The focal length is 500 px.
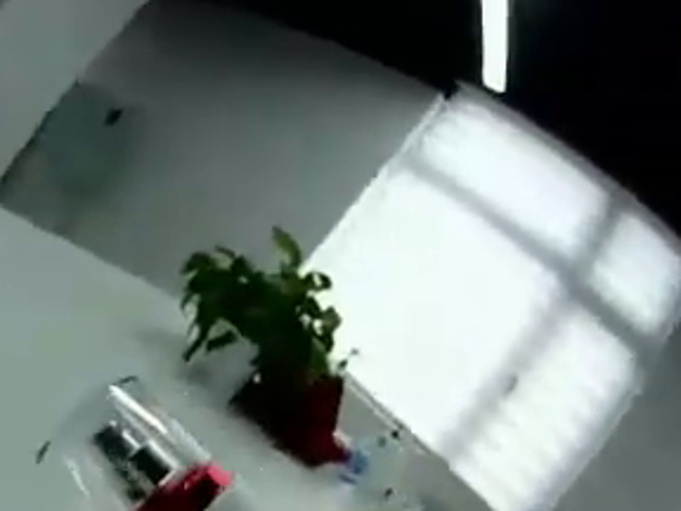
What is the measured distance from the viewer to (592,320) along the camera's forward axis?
236.4 cm

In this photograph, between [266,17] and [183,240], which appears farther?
[266,17]

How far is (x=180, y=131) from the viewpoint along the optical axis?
2.996m

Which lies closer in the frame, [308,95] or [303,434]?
[303,434]

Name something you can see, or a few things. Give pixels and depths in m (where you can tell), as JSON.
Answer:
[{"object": "small clear container", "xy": [119, 441]}, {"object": "potted plant", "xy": [275, 339], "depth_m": 0.952}, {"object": "bright gridded window", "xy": [540, 322]}]

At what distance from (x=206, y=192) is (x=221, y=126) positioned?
458mm

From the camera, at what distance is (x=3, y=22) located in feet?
6.592

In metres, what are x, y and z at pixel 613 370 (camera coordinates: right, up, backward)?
(1.445, -0.480, -2.271)

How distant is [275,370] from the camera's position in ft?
3.306

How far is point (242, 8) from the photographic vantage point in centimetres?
332.0

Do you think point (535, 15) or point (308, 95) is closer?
point (535, 15)

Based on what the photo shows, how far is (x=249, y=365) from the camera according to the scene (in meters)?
0.967

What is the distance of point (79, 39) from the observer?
247.0 cm

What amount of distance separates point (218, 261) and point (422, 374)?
5.140 ft

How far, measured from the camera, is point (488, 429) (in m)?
2.254

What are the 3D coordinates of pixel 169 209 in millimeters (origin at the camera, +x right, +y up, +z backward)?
(-986, 289, -2826)

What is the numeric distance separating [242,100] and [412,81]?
105.1 cm

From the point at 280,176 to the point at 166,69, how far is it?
1242mm
